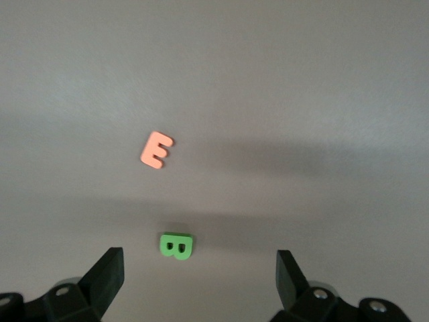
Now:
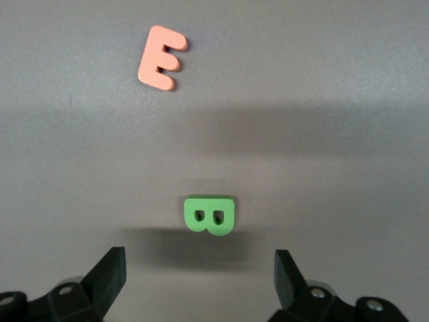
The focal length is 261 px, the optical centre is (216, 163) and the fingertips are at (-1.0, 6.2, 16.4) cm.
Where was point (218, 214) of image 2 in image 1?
[181, 246]
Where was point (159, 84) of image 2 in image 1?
[153, 164]
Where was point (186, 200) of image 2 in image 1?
[162, 235]
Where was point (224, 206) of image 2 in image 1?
[186, 241]
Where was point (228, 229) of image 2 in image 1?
[187, 255]
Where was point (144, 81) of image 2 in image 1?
[143, 161]
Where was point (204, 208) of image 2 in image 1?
[173, 242]
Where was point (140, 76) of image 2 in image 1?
[141, 159]
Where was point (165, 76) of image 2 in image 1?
[157, 160]
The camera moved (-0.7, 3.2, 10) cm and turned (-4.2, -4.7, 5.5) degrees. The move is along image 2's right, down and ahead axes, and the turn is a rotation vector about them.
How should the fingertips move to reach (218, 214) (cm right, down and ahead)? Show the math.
In image 1: (181, 246)
Lens distortion: small, but the parallax is too slight for a reliable depth
Depth: about 16.7 cm
Right of the camera = (x - centre x) * depth / focal length = (218 - 216) * 16.7 / 261 = 0.1 cm
Down from the camera = (y - centre y) * depth / focal length = (214 - 163) * 16.7 / 261 = 3.3 cm
From the fingertips = (right, down, depth) - fingertips = (0.1, 3.3, 16.7) - (-1.0, 6.2, 16.4) = (1.1, -2.9, 0.3) cm
Between the fingers? no
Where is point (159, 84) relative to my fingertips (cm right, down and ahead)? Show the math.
In image 1: (153, 164)
Lens distortion: small
Without the rotation = (153, 164) rotated by (4.2, 4.7, -5.5) degrees = (175, 150)
Parallax in y = 150 - 84 = 66 px
Pixels from centre = 150 - 163 = -13 px
Depth = (focal length * move down - pixels from centre * move ahead) / parallax = (261 * 3.2 - (-13) * 10) / 66 = (835.2 - (-130)) / 66 = 965.2 / 66 = 14.6 cm
Right of the camera = (x - centre x) * depth / focal length = (159 - 216) * 14.6 / 261 = -3.2 cm
Down from the camera = (y - centre y) * depth / focal length = (84 - 163) * 14.6 / 261 = -4.4 cm
From the fingertips = (right, down, depth) - fingertips = (-3.2, -4.4, 14.6) - (-1.0, 6.2, 16.4) = (-2.2, -10.6, -1.8) cm
Between the fingers? no
